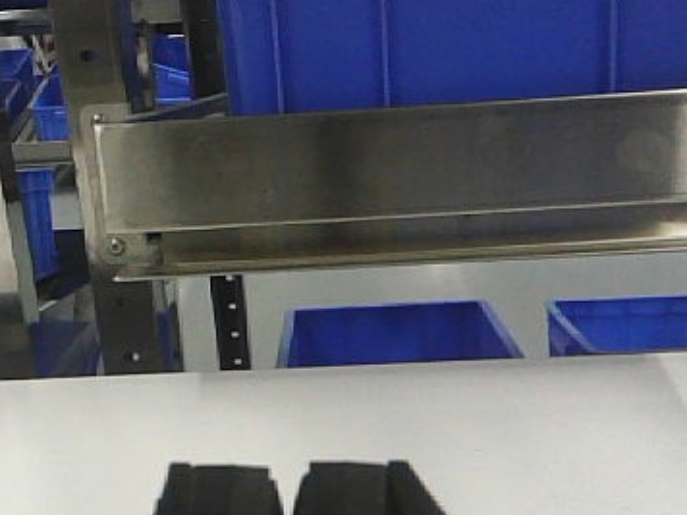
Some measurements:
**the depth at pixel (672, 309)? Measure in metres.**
About 1.618 metres.

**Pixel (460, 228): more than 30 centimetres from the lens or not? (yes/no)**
Yes

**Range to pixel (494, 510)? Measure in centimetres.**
Roughly 48.5 centimetres.

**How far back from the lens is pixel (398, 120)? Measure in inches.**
It's about 23.3 inches away.

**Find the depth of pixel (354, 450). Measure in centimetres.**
I'd say 54.4 centimetres.

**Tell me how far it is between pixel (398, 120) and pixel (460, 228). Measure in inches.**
3.5 inches

